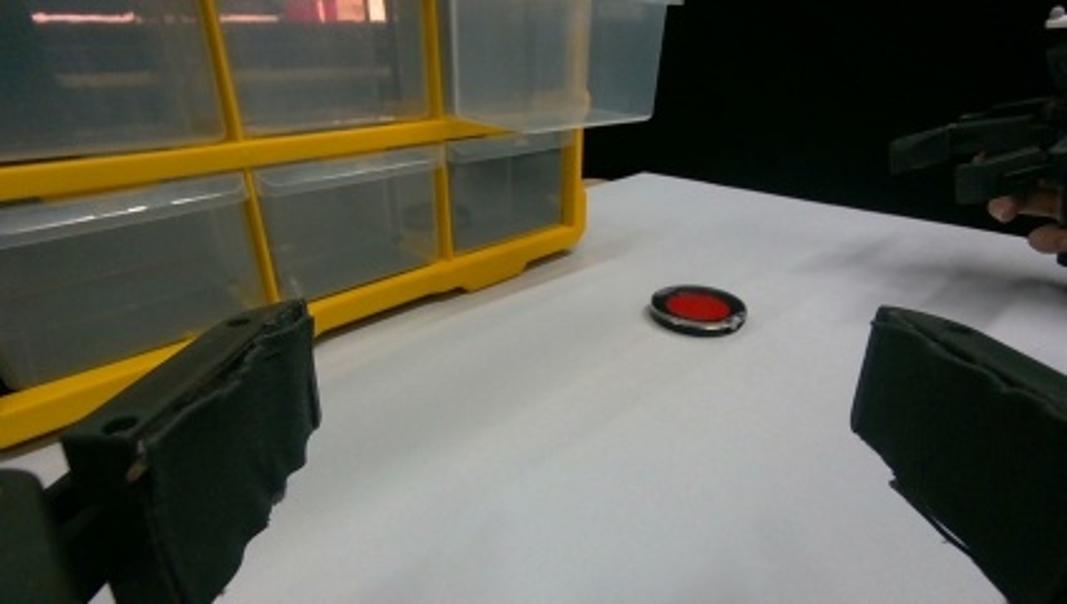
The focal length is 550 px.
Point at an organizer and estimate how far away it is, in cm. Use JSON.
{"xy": [257, 154], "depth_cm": 27.4}
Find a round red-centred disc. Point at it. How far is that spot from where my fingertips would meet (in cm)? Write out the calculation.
Where the fingertips would meet: pixel (580, 338), depth ≈ 11.4 cm
Round red-centred disc: pixel (695, 308), depth ≈ 35.7 cm
Ahead = object depth - fingertip depth = 35.7 - 11.4 = 24.3 cm
Right of the fingertips ≈ 9.6 cm
Down from the fingertips ≈ -0.4 cm
Straight-line distance = √(ahead² + right² + down²) = √(24.3² + 9.6² + (-0.4)²) = 26.1 cm
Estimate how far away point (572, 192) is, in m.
0.448
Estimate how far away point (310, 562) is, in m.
0.190
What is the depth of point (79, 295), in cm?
24.6
